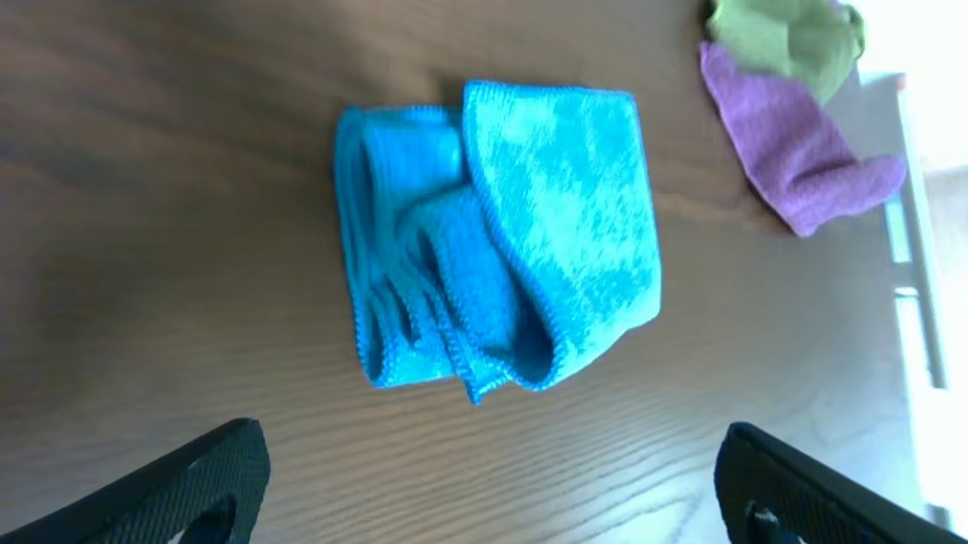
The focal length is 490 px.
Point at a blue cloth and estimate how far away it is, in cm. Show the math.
Location: (495, 198)
Edges: (477, 81), (520, 384)
Size in the image = √((520 - 477)² + (384 - 81)²) = 306 px
Real size ≈ 11.8 cm
Depth = focal length × real size / size in the image = 490 × 11.8 / 306 = 18.9 cm
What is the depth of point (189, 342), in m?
0.147
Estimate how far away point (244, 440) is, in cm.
8.8
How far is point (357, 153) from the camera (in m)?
0.176
